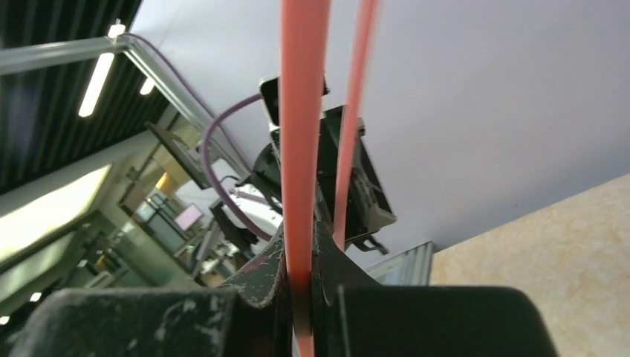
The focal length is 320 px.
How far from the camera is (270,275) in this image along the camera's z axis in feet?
0.270

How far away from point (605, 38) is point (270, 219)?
1.926 ft

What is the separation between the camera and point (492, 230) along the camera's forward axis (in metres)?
0.675

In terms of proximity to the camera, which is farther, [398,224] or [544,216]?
[398,224]

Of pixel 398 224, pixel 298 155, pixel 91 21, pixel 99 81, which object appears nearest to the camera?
pixel 298 155

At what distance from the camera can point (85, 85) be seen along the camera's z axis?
2.921m

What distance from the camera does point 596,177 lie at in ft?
1.934

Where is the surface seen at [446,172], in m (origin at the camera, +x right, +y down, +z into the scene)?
(0.288, -0.017, 0.706)

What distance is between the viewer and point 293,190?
0.074m

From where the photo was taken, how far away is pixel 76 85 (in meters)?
2.832

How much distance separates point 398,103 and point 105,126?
4.066 meters

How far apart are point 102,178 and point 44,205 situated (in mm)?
771

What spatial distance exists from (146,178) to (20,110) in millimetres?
1930

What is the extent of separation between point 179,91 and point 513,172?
32.97 inches

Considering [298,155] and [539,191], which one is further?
[539,191]

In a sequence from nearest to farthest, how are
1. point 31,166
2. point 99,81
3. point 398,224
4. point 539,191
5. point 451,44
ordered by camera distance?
point 451,44, point 539,191, point 398,224, point 99,81, point 31,166

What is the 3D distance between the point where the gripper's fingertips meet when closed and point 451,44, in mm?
570

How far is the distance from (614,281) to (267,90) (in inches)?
19.75

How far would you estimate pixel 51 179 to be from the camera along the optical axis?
361.5 centimetres

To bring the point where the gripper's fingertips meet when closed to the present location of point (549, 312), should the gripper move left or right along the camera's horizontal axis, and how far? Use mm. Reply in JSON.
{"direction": "right", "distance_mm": 333}

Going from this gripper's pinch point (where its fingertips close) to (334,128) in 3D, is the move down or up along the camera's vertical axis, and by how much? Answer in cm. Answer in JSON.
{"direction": "up", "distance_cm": 6.1}

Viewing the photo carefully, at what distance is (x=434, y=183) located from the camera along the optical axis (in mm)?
729

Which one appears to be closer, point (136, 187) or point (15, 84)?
point (15, 84)

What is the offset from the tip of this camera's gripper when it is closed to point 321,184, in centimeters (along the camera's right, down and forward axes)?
(0.9, -1.7, 10.4)

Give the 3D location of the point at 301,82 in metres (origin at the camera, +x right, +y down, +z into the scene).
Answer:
(-0.002, -0.018, 0.059)

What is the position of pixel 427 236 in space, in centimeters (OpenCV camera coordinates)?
(28.3, 14.1, 80.8)

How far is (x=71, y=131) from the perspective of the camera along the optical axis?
130.87 inches
